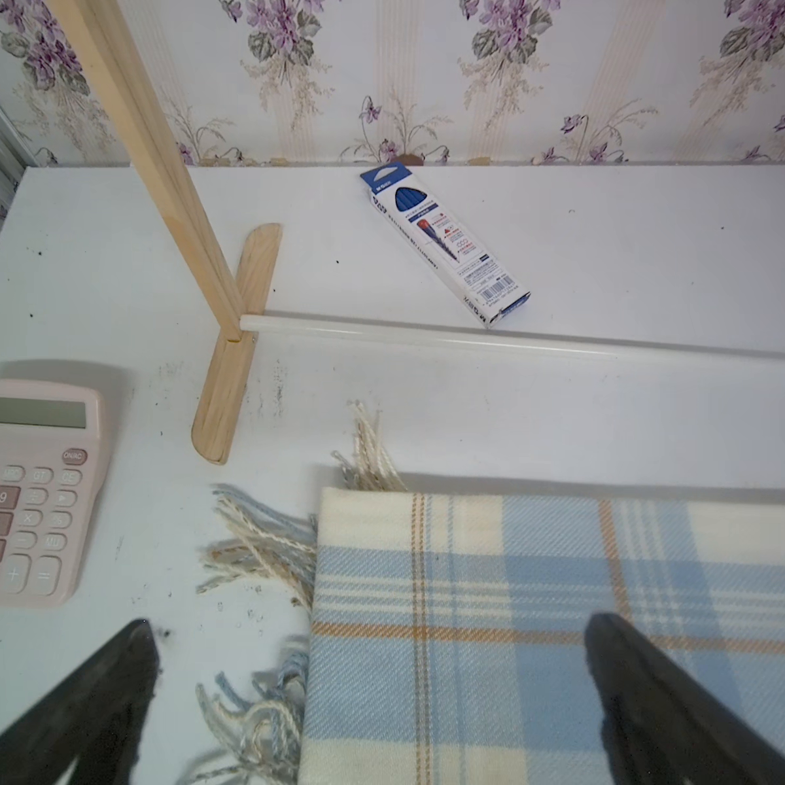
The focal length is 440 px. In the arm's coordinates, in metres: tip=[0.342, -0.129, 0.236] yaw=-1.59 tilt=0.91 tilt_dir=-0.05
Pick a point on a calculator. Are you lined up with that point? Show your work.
Calculator: at (23, 462)
Going straight down, the gripper lands at: (364, 617)
Error right in the image ≈ -0.253 m
Error up in the image ≈ 0.096 m
Image right, in the arm's axes = (cos(yaw), sin(yaw)) = (cos(-1.59), sin(-1.59)) = (-0.019, -1.000)
Image up, in the arm's axes = (-sin(yaw), cos(yaw)) = (1.000, -0.019)
Move = error right × image right + error up × image up = -0.253 × (-0.019, -1.000) + 0.096 × (1.000, -0.019) = (0.101, 0.251) m
Target = tip + move = (0.342, -0.129) + (0.101, 0.251) = (0.443, 0.122) m
Distance to move = √(0.101² + 0.251²) = 0.271 m
Lined up (within 0.02 m)? 0.271 ≥ 0.02, so no
